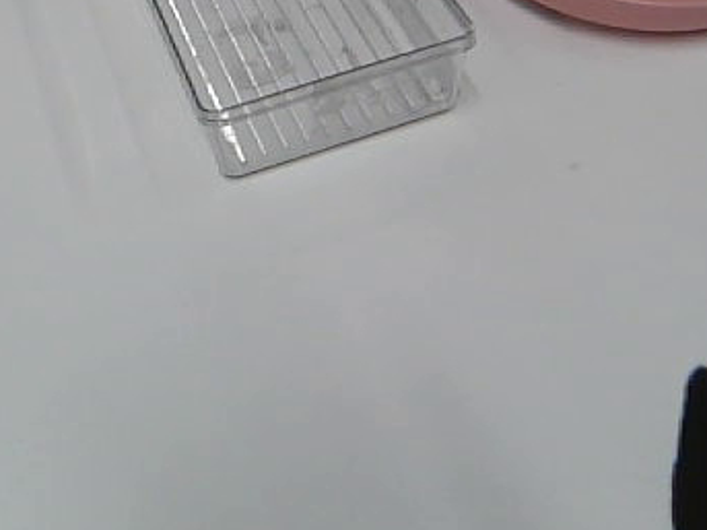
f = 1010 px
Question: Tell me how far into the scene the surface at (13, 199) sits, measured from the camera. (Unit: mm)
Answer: About 466 millimeters

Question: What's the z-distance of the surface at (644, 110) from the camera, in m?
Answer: About 0.492 meters

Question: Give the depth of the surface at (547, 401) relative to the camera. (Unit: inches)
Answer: About 15.8 inches

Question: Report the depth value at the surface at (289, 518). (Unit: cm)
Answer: About 37.5 centimeters

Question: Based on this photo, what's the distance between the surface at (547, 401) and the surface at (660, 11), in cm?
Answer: About 21.8 centimeters

